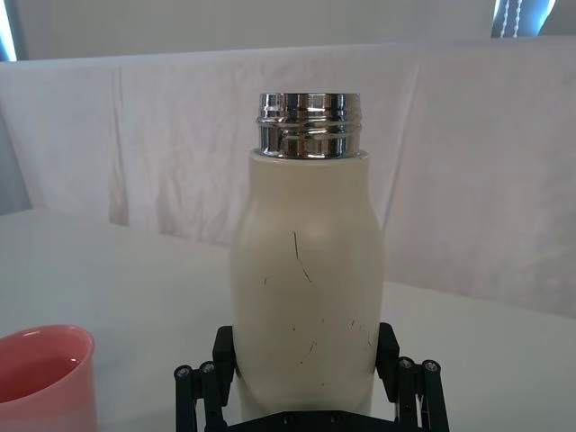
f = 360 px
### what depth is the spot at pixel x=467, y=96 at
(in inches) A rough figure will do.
17 inches, roughly.

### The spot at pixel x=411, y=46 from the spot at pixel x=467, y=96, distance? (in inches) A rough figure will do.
Around 4 inches.

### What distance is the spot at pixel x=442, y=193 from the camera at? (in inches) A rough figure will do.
About 19 inches from the camera.

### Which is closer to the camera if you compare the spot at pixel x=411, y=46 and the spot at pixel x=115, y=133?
the spot at pixel x=411, y=46

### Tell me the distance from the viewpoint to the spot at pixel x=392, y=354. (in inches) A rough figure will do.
I'd estimate 6 inches.

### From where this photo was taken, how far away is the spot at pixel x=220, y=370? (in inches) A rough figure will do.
Looks like 6 inches.

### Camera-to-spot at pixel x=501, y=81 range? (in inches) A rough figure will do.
It's 16 inches away.

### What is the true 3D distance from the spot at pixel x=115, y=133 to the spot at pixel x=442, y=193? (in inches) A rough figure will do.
About 24 inches apart.

